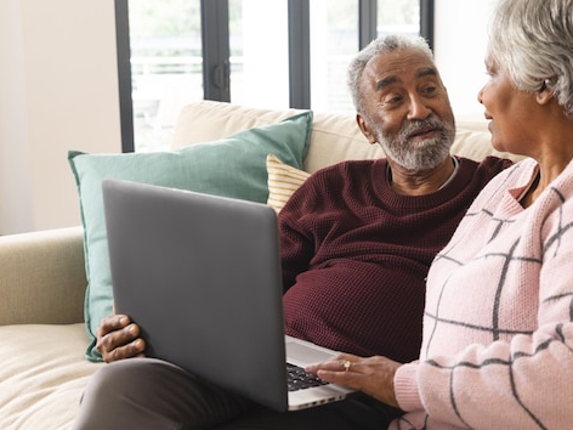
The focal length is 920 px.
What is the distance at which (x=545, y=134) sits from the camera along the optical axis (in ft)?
4.21

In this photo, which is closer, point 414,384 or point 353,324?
point 414,384

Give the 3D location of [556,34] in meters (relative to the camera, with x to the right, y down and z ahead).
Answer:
(0.36, -0.24, 1.20)

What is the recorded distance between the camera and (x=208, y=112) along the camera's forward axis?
2.56m

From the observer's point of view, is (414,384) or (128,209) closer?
(414,384)

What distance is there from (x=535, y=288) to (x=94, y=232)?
3.88ft

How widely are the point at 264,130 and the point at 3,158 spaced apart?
5.56 ft

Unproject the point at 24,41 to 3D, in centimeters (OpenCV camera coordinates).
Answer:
(-96, -63, 341)

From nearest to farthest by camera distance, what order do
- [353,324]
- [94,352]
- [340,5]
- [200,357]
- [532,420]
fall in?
1. [532,420]
2. [200,357]
3. [353,324]
4. [94,352]
5. [340,5]

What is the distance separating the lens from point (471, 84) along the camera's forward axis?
526cm

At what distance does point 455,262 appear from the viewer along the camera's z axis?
1.38 metres

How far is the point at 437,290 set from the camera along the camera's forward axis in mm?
1354

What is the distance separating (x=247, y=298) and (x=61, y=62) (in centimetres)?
252

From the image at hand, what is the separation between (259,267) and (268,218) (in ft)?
0.25

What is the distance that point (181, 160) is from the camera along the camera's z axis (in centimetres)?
217

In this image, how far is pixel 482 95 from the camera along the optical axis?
1.34m

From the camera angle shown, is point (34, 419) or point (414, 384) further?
point (34, 419)

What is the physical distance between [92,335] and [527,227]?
3.76 feet

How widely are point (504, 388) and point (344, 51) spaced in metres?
4.27

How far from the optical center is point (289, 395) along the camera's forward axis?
1327mm

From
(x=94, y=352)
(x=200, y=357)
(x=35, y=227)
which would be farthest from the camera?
(x=35, y=227)

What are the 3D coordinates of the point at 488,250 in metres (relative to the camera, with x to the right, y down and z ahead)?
(0.28, 0.05, 1.26)

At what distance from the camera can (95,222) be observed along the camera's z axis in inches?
81.7
